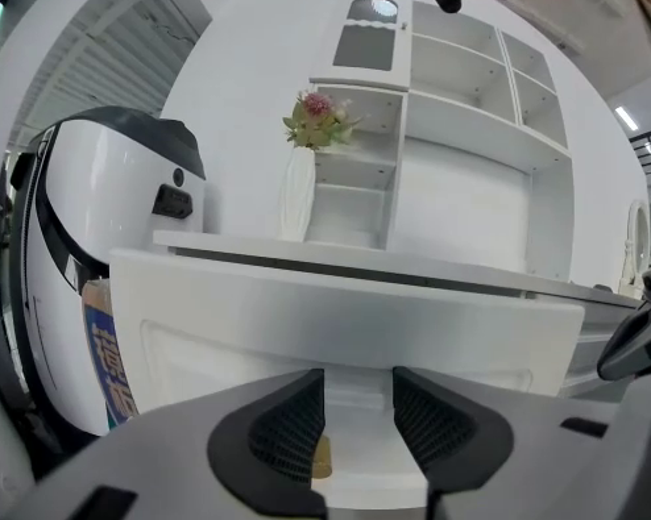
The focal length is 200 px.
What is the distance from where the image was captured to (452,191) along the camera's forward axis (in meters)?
0.680

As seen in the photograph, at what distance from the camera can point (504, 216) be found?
0.640m

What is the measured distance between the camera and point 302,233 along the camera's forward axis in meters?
0.417

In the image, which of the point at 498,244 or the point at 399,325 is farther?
the point at 498,244

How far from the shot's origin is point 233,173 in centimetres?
80.5

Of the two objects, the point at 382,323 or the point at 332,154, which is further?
the point at 332,154

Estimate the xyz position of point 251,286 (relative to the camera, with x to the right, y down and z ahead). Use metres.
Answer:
(-0.047, 0.016, 0.123)

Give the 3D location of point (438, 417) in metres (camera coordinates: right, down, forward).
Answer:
(0.046, 0.068, 0.061)

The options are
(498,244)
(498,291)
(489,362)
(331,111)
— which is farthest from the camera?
(498,244)

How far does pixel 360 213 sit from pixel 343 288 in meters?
0.652

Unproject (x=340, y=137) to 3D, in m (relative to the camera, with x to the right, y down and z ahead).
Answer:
(0.028, -0.289, 0.434)

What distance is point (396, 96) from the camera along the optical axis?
0.482 metres

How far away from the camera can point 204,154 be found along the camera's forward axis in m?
0.835

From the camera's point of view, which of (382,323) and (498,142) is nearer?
(382,323)

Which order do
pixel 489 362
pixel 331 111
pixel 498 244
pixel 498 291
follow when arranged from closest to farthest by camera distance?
pixel 489 362
pixel 498 291
pixel 331 111
pixel 498 244

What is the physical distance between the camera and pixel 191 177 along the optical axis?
22.99 inches

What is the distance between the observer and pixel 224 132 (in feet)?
2.676

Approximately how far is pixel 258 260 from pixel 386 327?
0.113 meters

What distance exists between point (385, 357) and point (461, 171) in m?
0.874

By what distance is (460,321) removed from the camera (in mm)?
99

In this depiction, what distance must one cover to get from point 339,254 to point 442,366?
106 millimetres

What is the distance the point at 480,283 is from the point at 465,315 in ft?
0.173

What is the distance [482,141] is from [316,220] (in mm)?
709
